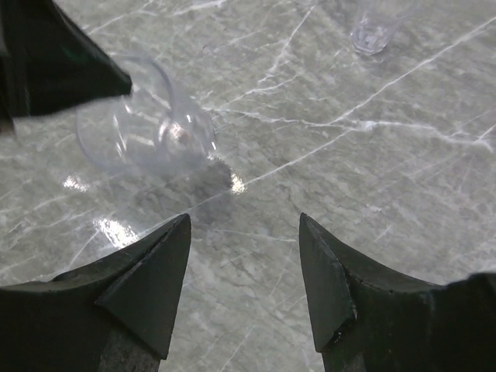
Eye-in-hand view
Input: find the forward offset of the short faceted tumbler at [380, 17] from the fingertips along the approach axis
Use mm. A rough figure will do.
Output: about 355 mm
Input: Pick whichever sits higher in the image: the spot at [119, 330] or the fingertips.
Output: the fingertips
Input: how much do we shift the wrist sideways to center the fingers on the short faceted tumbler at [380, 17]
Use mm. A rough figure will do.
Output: right: 173 mm
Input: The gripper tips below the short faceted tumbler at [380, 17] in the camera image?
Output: yes
